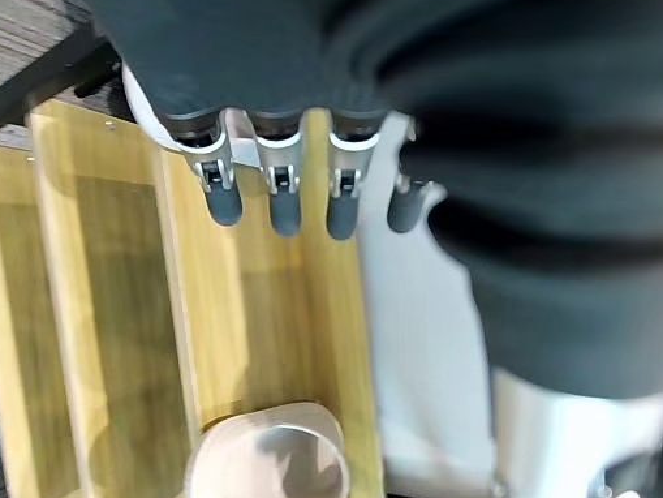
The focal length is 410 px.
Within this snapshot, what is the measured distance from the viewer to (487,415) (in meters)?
0.444

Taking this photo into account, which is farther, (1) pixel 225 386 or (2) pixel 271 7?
(1) pixel 225 386

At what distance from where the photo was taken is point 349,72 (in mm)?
72

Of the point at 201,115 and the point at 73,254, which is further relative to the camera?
the point at 73,254

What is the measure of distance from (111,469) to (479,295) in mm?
505

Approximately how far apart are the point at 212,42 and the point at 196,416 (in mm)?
330

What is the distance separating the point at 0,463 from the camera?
1.825 ft

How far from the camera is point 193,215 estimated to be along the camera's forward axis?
36.2 centimetres

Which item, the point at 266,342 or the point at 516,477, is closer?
the point at 516,477

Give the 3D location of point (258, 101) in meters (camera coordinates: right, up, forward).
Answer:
(-0.015, 0.031, 0.088)

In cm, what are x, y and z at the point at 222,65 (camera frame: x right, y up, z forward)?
(-2.0, 3.3, 7.7)

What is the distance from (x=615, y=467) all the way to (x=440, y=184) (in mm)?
51

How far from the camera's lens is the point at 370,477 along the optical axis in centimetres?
48.6

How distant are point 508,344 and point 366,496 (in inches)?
20.66

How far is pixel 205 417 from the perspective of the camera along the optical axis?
0.338 m

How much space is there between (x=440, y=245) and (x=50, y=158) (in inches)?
18.64

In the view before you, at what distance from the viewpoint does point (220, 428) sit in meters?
0.325

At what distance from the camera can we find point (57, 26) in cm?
70.8

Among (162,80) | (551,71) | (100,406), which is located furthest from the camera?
(100,406)

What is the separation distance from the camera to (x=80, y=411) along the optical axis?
16.17 inches

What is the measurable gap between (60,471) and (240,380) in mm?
359

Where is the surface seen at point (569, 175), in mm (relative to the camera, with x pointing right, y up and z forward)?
(27, 8, 45)

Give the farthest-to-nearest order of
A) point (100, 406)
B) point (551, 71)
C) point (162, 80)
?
point (100, 406) > point (162, 80) > point (551, 71)
